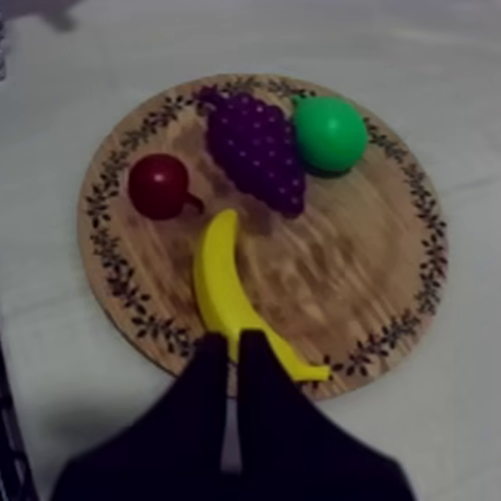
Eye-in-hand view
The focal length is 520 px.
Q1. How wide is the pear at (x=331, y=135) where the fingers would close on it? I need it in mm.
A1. 59 mm.

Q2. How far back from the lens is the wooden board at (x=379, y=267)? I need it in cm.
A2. 40.8 cm.

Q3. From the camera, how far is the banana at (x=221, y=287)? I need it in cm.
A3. 34.5 cm.

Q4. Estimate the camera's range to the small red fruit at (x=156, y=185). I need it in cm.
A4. 37.5 cm.

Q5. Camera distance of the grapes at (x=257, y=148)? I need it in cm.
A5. 39.3 cm.

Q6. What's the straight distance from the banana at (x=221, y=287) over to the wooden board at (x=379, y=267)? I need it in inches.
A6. 5.4 in.

